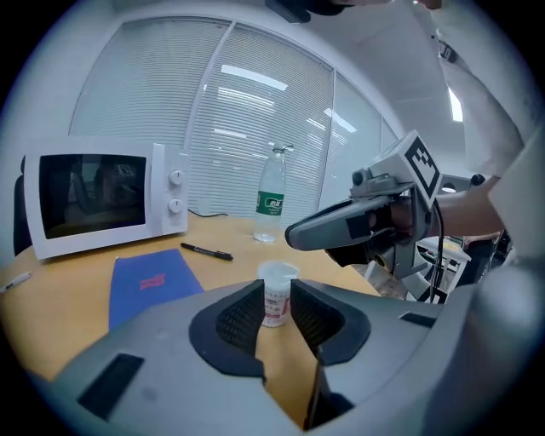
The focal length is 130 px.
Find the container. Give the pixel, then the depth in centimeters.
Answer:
[278, 274], 14.5 centimeters

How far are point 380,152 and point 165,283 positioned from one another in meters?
2.388

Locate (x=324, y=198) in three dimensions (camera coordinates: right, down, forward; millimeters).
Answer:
(479, -176, 1155)

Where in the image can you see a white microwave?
[93,200]

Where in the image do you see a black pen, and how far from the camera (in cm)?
[208,252], 28.6 cm

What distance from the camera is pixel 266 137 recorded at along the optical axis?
2.670ft

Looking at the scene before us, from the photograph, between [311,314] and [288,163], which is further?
[288,163]

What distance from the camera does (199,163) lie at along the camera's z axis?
0.689m

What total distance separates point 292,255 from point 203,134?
841mm

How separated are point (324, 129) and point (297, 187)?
2.023 feet

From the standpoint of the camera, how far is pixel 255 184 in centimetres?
86.8

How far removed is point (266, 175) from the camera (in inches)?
15.31

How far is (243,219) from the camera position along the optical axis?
67.5 cm

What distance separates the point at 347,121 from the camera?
1058 millimetres

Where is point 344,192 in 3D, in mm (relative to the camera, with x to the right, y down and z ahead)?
(751, -272, 1256)

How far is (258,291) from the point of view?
95mm

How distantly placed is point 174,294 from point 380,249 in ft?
0.967

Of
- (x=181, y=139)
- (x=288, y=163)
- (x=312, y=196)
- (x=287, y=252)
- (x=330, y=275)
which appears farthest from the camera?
(x=312, y=196)

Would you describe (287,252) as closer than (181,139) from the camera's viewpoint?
Yes

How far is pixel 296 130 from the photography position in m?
0.883
